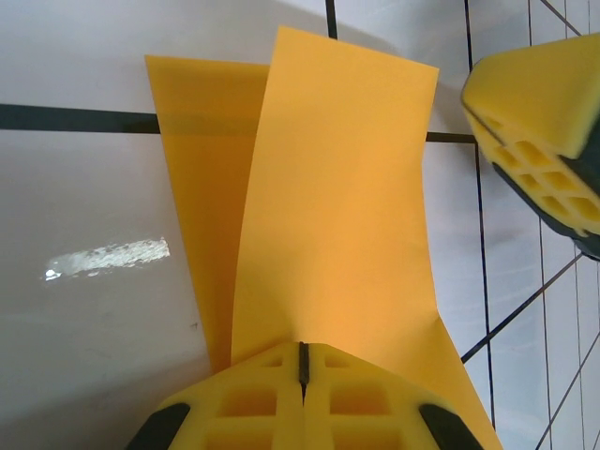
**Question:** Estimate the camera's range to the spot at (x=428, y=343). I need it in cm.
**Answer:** roughly 14.1 centimeters

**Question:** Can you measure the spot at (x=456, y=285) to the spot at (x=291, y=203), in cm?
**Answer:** roughly 10.2 centimeters

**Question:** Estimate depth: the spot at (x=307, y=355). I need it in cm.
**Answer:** roughly 8.2 centimeters

